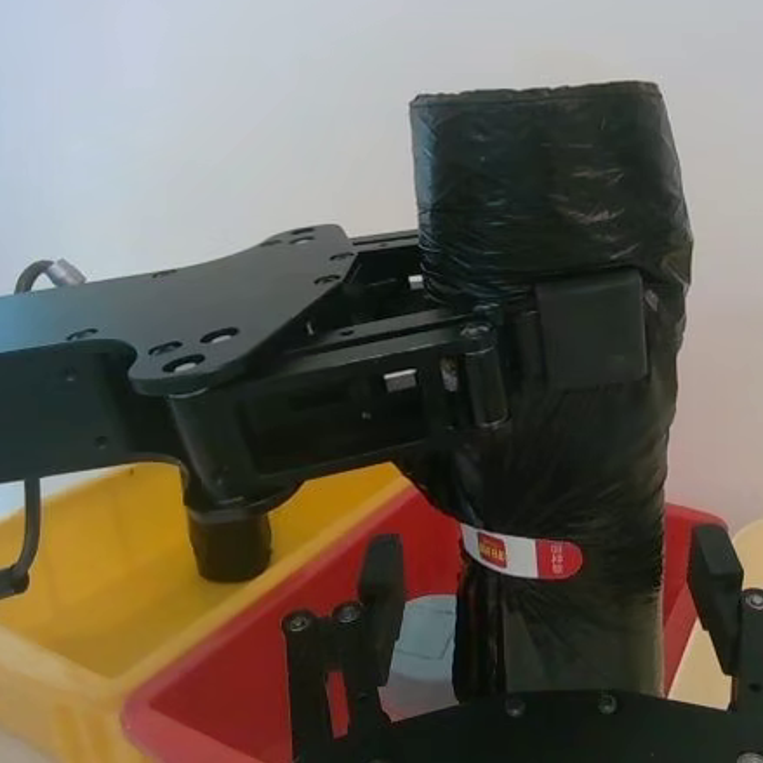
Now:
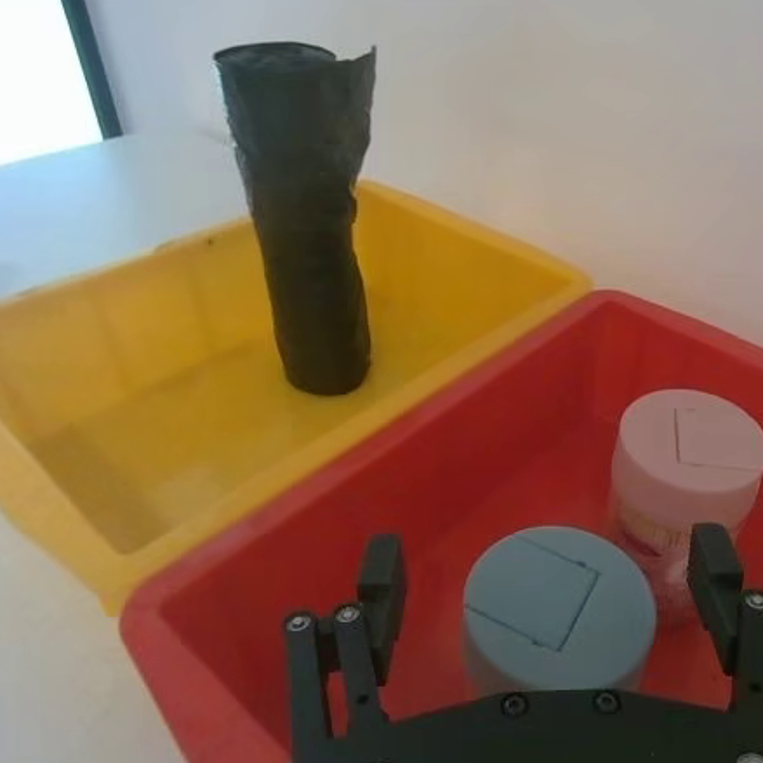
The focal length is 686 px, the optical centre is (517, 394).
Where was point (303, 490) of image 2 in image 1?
[249, 614]
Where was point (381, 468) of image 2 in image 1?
[304, 595]
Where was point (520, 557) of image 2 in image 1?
[415, 610]
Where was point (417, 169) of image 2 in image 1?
hidden
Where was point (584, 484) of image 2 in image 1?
hidden
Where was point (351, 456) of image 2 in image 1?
[281, 588]
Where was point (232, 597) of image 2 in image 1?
[203, 698]
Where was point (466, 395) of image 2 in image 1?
[360, 538]
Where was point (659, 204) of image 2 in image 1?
hidden
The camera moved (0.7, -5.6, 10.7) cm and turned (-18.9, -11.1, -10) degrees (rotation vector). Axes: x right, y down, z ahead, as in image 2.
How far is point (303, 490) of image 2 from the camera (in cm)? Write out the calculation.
Match in image 1: (249, 614)
Lens distortion: small
Corrected for the turn = (249, 614) rotated by (18.9, 11.1, 10) degrees = (389, 342)
Parallax in y = 342 - 490 = -148 px
Pixels from centre = 342 - 394 = -52 px
Depth = (focal length · move down - pixels from centre · move ahead) / parallax = (686 · (-5.6) - (-52) · 10.7) / (-148) = (-3841.6 - (-556.4)) / (-148) = -3285.2 / (-148) = 22.2 cm
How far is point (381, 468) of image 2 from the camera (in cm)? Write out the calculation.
Match in image 1: (304, 595)
Lens distortion: small
Corrected for the turn = (304, 595) rotated by (18.9, 11.1, 10) degrees = (438, 335)
Parallax in y = 335 - 468 = -133 px
Pixels from centre = 335 - 394 = -59 px
Depth = (focal length · move down - pixels from centre · move ahead) / parallax = (686 · (-5.6) - (-59) · 10.7) / (-133) = (-3841.6 - (-631.3)) / (-133) = -3210.3 / (-133) = 24.1 cm
